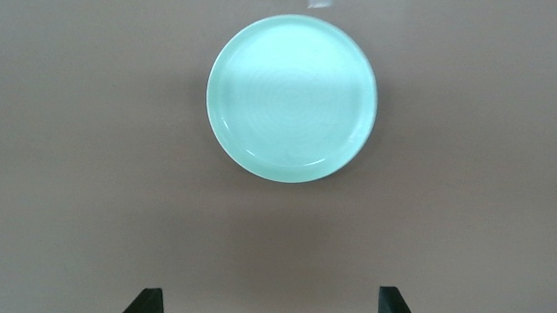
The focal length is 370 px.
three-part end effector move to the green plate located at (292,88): 0.3in right / 4.6in up / 10.0in forward.
